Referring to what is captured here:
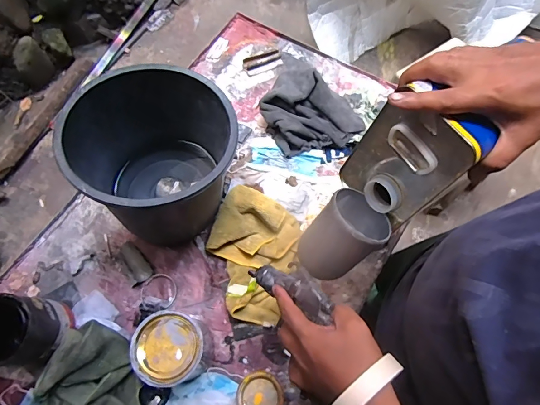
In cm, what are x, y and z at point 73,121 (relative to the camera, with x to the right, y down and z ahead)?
(-30.7, -12.7, 57.0)

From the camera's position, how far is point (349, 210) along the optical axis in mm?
476

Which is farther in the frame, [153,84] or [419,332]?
[153,84]

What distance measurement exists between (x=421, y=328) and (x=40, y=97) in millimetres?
1910

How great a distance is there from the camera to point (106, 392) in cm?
58.3

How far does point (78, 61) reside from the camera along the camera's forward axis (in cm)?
168.3

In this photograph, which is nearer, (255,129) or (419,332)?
(419,332)

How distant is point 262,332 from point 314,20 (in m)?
1.465

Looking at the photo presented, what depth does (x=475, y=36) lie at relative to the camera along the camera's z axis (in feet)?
5.353

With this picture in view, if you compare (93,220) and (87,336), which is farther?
(93,220)

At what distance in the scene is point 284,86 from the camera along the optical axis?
0.796 metres

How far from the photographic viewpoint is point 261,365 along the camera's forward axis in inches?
25.52

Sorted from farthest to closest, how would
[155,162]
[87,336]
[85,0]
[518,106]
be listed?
[85,0], [155,162], [87,336], [518,106]

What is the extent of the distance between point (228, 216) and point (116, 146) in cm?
24.4

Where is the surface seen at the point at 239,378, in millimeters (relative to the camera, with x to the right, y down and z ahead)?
(-54, 310, 640)

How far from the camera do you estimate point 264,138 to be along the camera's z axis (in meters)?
0.801

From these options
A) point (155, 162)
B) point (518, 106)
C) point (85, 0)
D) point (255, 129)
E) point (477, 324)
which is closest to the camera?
point (477, 324)

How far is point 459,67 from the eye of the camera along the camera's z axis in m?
0.337

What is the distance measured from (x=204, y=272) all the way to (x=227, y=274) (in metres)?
0.048

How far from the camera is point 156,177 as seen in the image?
2.502 ft

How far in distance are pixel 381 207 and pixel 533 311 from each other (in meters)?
0.199

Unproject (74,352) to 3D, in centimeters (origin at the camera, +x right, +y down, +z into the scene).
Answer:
(-31.2, 23.9, 58.1)

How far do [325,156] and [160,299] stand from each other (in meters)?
0.447
